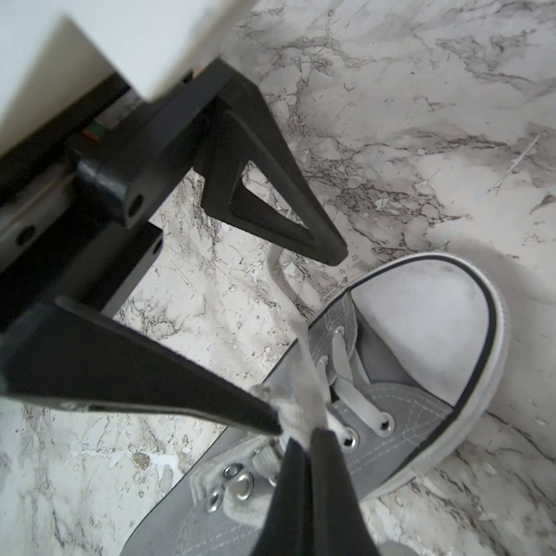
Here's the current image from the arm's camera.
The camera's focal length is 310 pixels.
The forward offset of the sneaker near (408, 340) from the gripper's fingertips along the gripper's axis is 1.9 in.
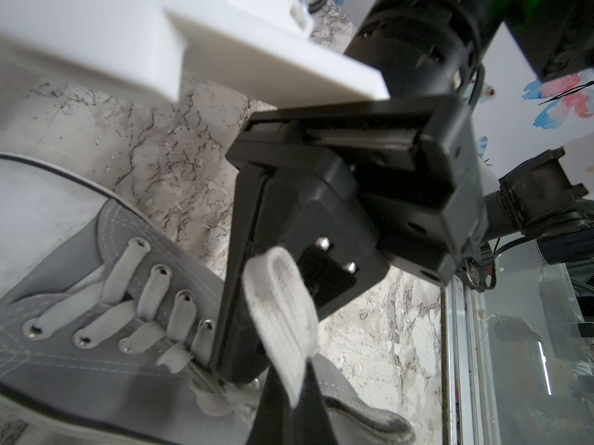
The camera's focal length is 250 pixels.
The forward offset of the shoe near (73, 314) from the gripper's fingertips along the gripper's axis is 0.4 in.
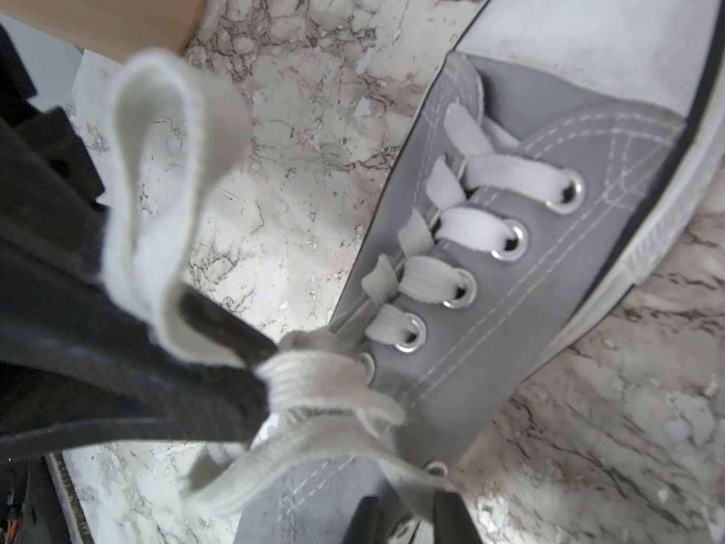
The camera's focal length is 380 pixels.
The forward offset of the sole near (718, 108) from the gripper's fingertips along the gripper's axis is 1.3 in.
